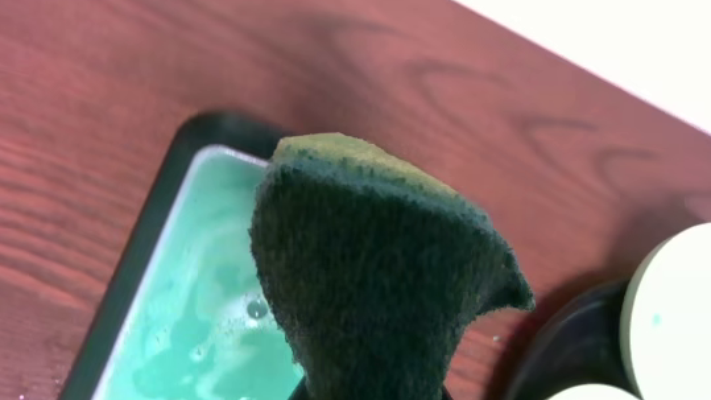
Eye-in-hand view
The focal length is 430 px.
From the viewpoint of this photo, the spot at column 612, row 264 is 37.6cm away.
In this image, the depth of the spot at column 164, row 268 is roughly 26.0cm.
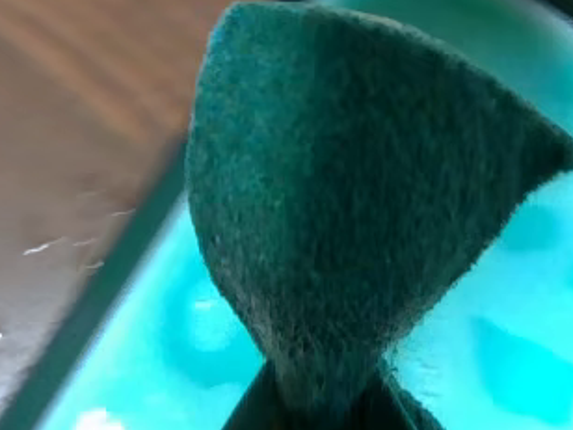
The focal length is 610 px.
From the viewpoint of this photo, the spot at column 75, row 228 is 20.7cm away.
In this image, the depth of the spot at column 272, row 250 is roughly 8.5cm.
